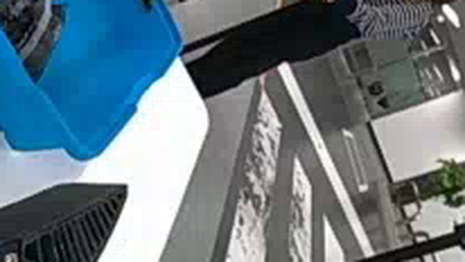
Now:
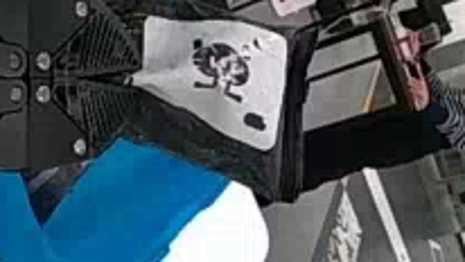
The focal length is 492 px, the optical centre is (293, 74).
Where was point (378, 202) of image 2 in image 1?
[294, 97]
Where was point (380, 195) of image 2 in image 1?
[295, 91]
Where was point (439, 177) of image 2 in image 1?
[349, 72]
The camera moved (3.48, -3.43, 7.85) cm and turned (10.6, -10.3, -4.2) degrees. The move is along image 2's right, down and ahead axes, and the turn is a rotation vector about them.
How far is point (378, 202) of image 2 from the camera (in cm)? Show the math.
Same point in image 1: (294, 97)
Lens distortion: small
Corrected for the turn = (294, 97) rotated by (-10.6, 10.3, 4.2) degrees = (380, 195)
Parallax in y = 195 - 202 = -7 px, too small to triangulate
Depth ≈ 472.5 cm
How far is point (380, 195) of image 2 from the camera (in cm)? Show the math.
Same point in image 1: (295, 91)
Lens distortion: small
Corrected for the turn = (295, 91) rotated by (-10.6, 10.3, 4.2) degrees = (381, 189)
Parallax in y = 189 - 195 = -6 px, too small to triangulate
Depth ≈ 483.5 cm
